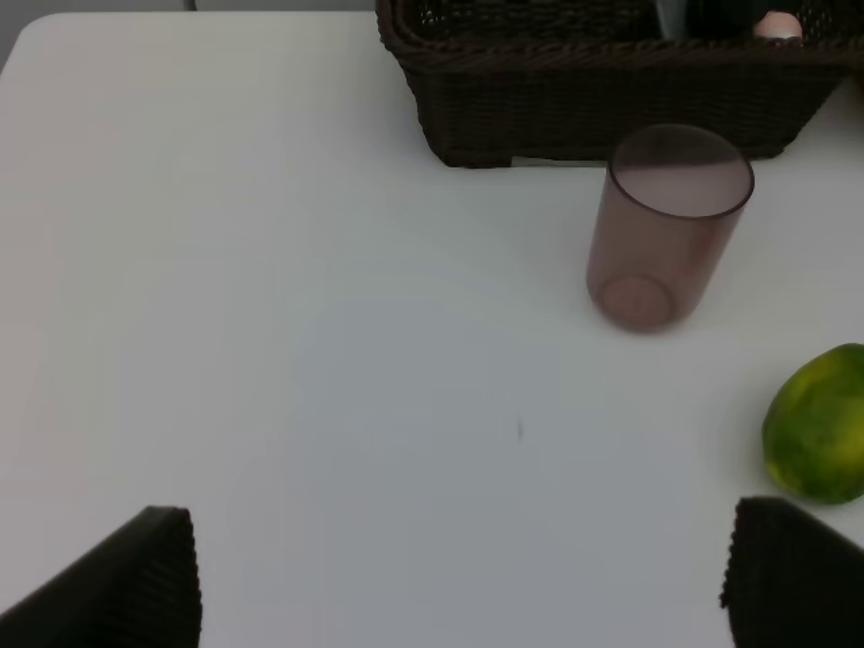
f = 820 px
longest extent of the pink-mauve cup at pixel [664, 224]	10.8 cm.
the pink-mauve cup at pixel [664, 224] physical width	6.4 cm.
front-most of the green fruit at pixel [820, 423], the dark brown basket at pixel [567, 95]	The green fruit.
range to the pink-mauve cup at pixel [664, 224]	37.1 cm.
